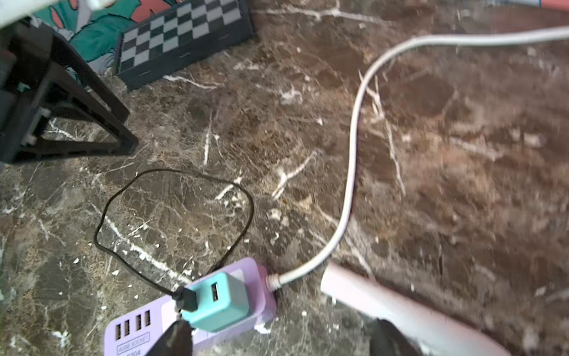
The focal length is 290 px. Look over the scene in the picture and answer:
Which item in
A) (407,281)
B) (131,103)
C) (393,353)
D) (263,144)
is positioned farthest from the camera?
(131,103)

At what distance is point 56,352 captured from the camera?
0.316 m

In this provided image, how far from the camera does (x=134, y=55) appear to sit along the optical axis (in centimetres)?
48.1

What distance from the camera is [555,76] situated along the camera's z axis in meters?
0.300

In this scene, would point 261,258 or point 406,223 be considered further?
point 261,258

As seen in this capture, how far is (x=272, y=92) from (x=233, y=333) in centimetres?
27.8

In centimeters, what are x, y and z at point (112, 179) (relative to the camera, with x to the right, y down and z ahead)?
(-24.7, 0.2, 41.3)

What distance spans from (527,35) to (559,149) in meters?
0.139

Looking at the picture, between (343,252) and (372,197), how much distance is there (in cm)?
6.0

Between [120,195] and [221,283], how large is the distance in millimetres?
253

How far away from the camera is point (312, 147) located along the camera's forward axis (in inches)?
13.49

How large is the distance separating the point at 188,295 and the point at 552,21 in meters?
0.458

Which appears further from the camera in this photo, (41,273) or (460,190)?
(41,273)

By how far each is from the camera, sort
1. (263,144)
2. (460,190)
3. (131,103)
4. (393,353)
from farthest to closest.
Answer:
(131,103)
(263,144)
(460,190)
(393,353)

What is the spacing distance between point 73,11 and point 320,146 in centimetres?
53.3

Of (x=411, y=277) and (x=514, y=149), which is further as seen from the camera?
(x=514, y=149)

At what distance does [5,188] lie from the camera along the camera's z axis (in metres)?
0.476

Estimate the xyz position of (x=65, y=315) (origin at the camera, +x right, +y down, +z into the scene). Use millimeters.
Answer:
(-250, 146, 333)

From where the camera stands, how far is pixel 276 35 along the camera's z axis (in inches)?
18.00

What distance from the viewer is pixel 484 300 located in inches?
9.27

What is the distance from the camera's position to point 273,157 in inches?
13.83

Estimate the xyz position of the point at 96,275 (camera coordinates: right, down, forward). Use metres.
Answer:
(-0.224, 0.107, 0.347)

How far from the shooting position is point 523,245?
24.4 centimetres
